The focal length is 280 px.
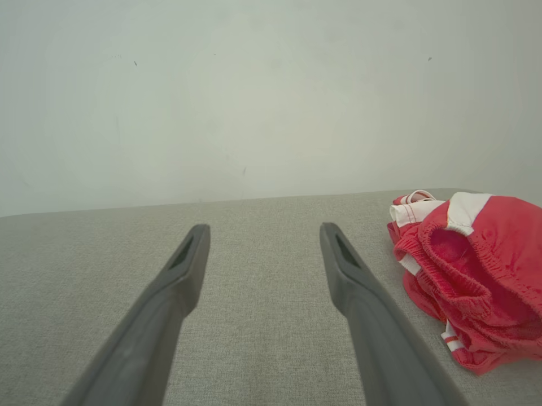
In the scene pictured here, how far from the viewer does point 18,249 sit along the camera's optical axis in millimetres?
394

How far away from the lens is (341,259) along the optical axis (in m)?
0.088

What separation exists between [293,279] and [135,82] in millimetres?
511

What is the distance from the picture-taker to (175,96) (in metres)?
0.556

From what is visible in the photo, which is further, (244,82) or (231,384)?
(244,82)

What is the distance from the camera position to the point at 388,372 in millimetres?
58

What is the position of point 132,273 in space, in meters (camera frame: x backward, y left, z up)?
(-0.317, 0.159, -0.082)

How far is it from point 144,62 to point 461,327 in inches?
24.78

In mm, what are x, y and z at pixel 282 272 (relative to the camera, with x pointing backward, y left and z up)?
(-296, -12, -75)

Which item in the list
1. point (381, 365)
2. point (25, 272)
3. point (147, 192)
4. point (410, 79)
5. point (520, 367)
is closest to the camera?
point (381, 365)

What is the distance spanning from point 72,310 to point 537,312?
0.394 meters

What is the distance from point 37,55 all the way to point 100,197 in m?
0.323

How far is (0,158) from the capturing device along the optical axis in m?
0.653

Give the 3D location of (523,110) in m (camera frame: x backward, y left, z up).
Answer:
(-0.508, -0.490, 0.179)

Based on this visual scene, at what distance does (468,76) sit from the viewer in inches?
19.49

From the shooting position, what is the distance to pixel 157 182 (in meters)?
0.645

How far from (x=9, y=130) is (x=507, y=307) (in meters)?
0.918

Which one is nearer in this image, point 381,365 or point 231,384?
point 381,365

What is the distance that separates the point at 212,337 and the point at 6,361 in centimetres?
18.6

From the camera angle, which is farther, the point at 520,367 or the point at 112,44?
the point at 112,44

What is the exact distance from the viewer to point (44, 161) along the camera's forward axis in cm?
64.5

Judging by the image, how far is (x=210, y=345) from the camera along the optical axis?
231mm

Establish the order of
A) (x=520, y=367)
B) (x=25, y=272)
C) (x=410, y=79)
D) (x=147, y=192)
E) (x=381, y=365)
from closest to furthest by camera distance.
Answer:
(x=381, y=365) → (x=520, y=367) → (x=25, y=272) → (x=410, y=79) → (x=147, y=192)
